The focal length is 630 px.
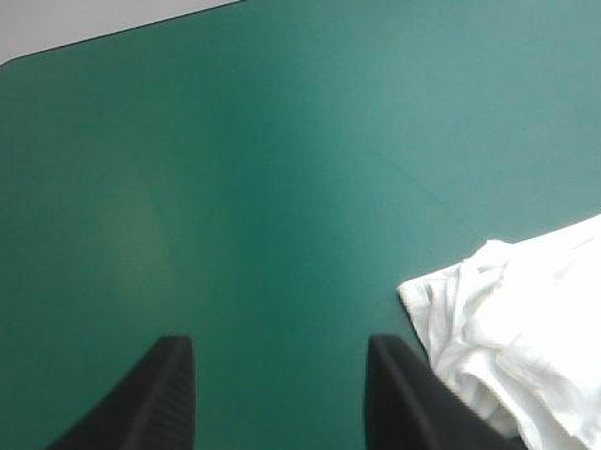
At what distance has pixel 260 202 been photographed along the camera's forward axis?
0.516 metres

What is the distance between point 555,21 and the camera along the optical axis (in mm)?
542

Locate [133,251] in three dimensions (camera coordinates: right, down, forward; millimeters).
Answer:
(-137, 22, 517)

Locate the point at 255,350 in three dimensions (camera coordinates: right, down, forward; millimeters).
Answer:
(-33, 92, 462)

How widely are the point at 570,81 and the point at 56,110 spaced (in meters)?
0.456

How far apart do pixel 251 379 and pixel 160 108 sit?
0.269m

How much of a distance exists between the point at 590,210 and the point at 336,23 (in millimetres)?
276

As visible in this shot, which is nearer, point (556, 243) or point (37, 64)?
point (556, 243)

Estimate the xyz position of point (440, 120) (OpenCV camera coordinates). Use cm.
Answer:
(11.4, -8.5, 51.8)

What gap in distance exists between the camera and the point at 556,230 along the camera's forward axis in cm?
45.8

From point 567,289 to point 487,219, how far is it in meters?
0.078

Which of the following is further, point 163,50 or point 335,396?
point 163,50

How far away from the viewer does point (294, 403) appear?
44.0cm

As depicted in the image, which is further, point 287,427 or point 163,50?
point 163,50

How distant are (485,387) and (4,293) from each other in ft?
1.256

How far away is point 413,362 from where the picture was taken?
10.3 centimetres

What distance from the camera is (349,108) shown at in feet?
1.772

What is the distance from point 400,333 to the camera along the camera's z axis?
1.471 ft

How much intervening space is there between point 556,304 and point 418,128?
0.593ft

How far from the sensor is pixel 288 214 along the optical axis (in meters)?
0.507

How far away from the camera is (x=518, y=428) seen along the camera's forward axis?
0.403m
